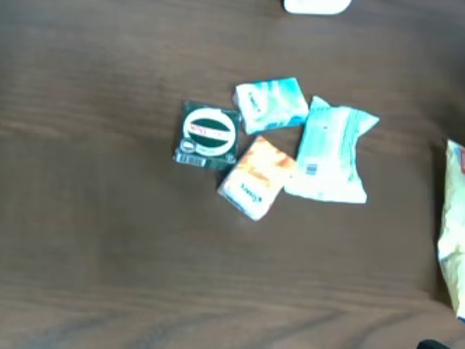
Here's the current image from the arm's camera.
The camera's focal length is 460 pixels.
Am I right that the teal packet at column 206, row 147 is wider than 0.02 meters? Yes
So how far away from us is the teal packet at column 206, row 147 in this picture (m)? 0.474
